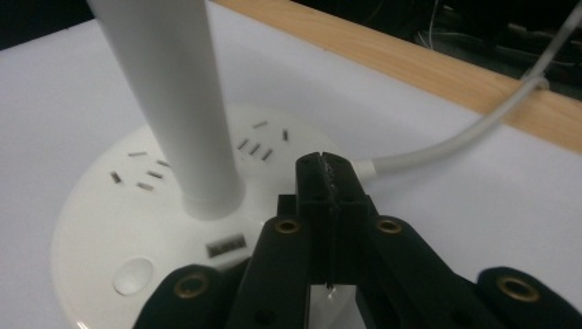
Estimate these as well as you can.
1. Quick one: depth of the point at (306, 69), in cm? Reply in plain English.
Maybe 23.0 cm.
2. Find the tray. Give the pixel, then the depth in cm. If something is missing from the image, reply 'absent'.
absent
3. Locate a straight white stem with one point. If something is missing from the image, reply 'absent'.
(170, 103)
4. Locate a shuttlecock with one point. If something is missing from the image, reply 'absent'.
absent
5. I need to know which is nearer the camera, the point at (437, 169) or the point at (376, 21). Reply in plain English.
The point at (437, 169) is the nearer one.
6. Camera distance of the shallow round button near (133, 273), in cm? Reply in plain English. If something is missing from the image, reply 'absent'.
It's roughly 9.6 cm from the lens.
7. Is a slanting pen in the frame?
no
